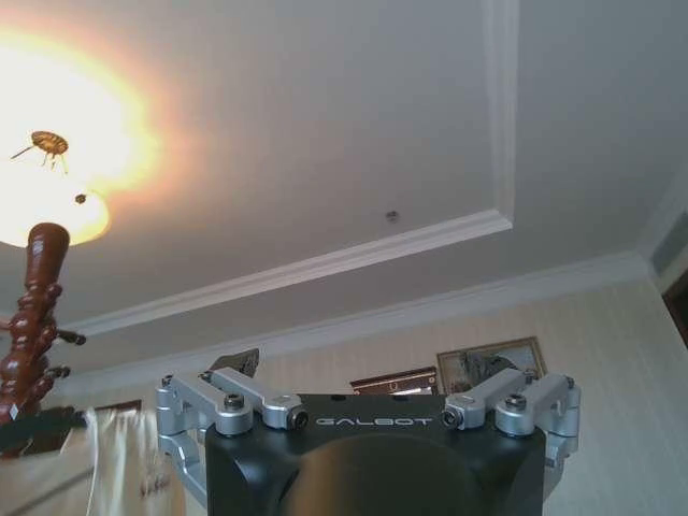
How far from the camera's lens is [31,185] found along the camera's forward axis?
1.559 m

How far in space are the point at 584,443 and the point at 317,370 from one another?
2.186 m

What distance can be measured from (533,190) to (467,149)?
1.722ft

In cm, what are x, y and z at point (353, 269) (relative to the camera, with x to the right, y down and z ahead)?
(10.0, 5.7, 310.8)

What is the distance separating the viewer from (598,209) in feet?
8.883

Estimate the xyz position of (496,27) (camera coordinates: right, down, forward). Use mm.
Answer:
(589, -883, 1570)

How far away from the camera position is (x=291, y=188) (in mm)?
2388

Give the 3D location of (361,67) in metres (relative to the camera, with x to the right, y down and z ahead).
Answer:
(0.091, -0.795, 1.713)

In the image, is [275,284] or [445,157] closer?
[445,157]

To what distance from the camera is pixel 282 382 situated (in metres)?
3.986

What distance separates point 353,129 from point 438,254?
1.343 metres

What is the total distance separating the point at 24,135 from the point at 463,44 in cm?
192.4

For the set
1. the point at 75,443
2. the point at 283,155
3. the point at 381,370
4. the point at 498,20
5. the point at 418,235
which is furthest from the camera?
the point at 381,370

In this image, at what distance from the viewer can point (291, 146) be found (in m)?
2.082

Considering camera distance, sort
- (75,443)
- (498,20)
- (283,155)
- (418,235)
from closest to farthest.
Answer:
(75,443) → (498,20) → (283,155) → (418,235)

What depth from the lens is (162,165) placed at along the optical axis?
2098mm

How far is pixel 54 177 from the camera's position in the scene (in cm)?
154.9

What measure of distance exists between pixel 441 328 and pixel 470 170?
170.1cm

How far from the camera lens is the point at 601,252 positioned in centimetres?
331.3

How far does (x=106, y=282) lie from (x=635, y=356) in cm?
399.3

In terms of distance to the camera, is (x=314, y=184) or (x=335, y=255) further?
(x=335, y=255)

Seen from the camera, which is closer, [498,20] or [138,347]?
[498,20]

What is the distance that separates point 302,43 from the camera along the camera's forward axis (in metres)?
1.594
